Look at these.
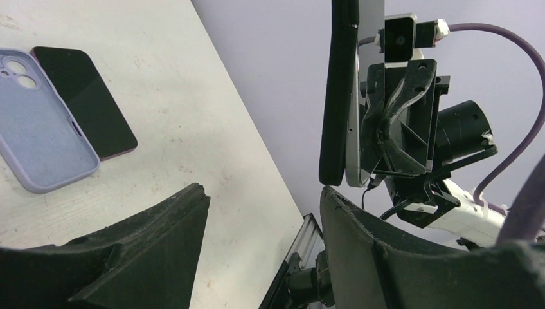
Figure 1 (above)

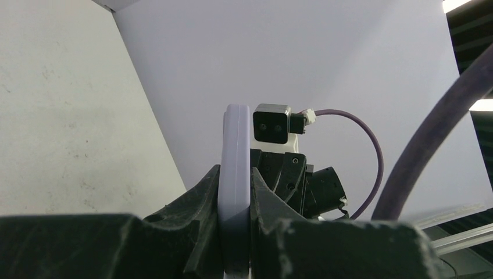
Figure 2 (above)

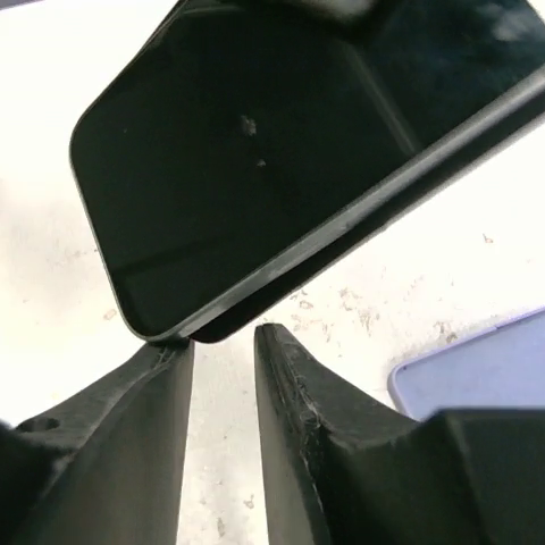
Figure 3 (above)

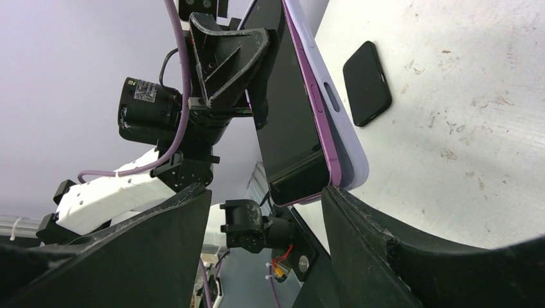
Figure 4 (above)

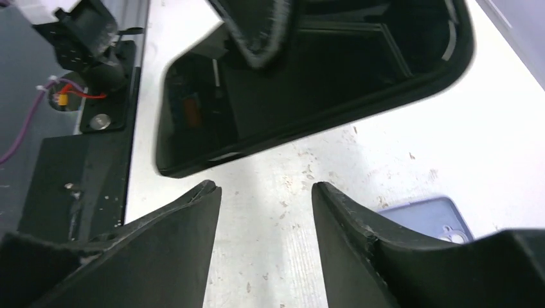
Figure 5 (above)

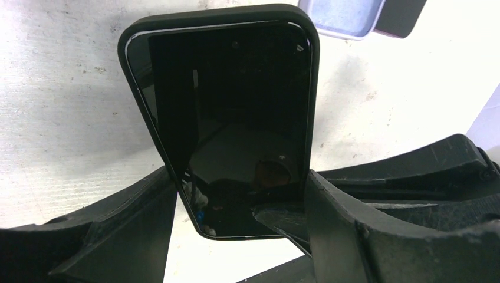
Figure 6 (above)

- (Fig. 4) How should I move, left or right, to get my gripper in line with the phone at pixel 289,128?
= right
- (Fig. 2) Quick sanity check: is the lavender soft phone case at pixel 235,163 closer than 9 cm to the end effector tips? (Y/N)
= Y.
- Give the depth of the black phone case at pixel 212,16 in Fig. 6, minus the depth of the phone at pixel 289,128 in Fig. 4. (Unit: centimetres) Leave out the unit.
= -9.0
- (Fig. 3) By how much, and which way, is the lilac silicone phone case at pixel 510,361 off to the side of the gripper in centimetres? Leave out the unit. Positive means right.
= 20.2
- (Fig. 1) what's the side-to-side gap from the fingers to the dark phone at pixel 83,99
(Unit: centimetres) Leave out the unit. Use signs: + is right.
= -23.1
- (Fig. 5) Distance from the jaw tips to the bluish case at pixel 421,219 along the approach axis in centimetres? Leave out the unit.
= 9.0
